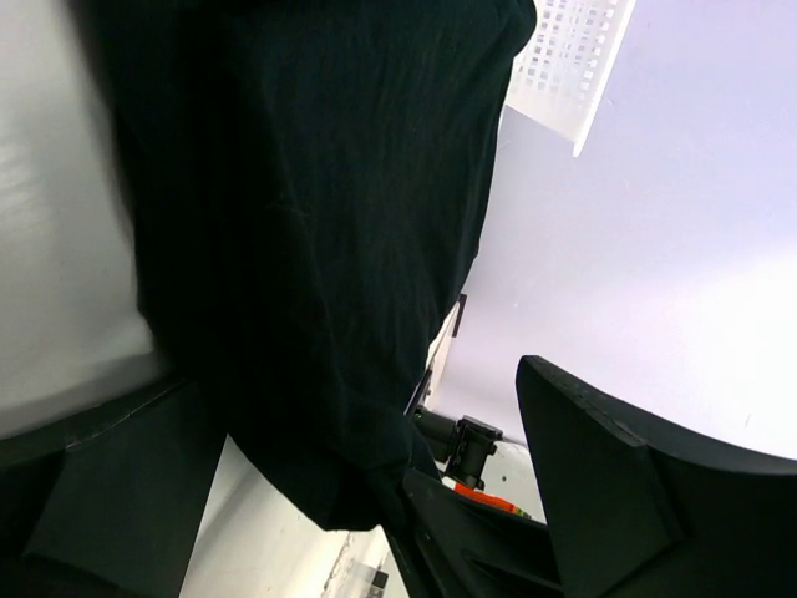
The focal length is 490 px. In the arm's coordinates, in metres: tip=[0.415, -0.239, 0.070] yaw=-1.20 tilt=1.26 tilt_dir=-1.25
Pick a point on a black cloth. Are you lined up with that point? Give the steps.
Black cloth: pixel (262, 196)
Where the gripper would land if lowered vertically: (251, 326)
Error right in the image ≈ -0.008 m, after correcting for the viewing angle (in raw pixels, the point is right of the landing spot)
Error up in the image ≈ 0.067 m
Image right, in the arm's axes = (cos(yaw), sin(yaw)) = (cos(-1.20), sin(-1.20)) = (0.362, -0.932)
Image up, in the arm's axes = (-sin(yaw), cos(yaw)) = (0.932, 0.362)
Move = error right × image right + error up × image up = -0.008 × (0.362, -0.932) + 0.067 × (0.932, 0.362) = (0.060, 0.032) m
New position = tip + move = (0.415, -0.239) + (0.060, 0.032) = (0.475, -0.207) m
Length of the move = √(0.060² + 0.032²) = 0.068 m
Lined up (within 0.02 m)? 0.068 ≥ 0.02, so no
